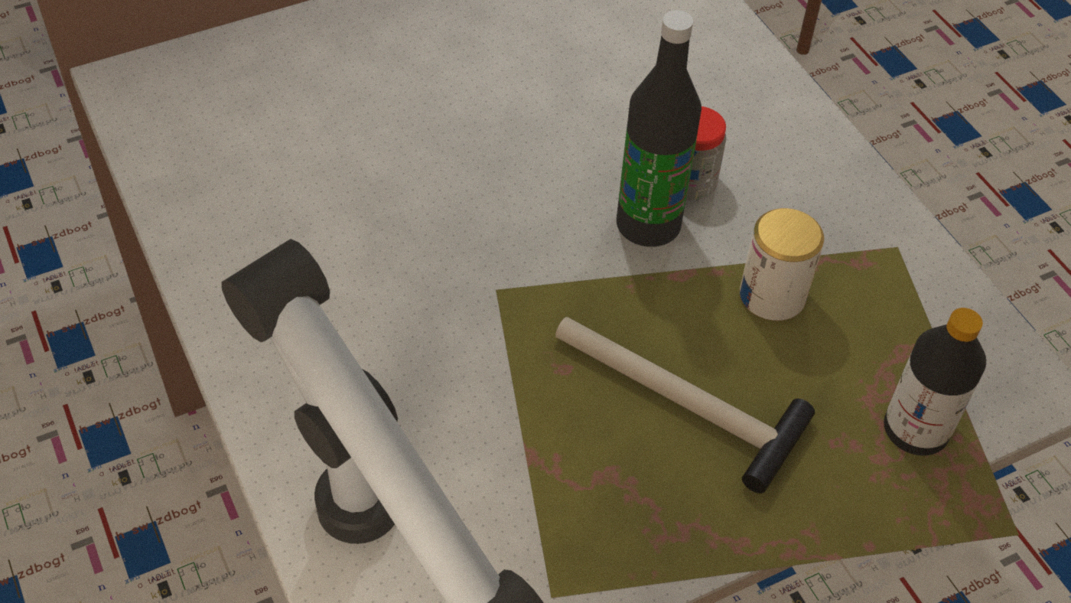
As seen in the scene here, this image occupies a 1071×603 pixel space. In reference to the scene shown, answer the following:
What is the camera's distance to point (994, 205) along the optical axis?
105.75 inches

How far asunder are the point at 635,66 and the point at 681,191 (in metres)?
0.302

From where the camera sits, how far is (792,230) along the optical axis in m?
1.426

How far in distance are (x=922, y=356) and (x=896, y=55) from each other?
1.800 meters

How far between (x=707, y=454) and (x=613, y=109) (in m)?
0.505

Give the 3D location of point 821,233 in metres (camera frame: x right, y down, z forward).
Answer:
(0.300, -0.071, 1.425)

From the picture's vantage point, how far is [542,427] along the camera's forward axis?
4.583ft

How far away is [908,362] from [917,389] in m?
0.029

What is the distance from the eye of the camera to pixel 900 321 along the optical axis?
4.907 ft

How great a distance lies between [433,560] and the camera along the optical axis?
1.098 meters

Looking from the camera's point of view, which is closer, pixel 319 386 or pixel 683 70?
pixel 319 386

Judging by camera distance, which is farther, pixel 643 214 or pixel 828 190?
pixel 828 190

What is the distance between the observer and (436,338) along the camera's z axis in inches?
57.59

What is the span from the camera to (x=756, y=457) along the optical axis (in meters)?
1.359

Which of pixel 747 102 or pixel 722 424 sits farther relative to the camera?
pixel 747 102

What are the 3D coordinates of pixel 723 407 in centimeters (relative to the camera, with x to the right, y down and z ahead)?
(19.2, 10.8, 138.8)

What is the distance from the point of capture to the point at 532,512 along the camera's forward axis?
1336mm
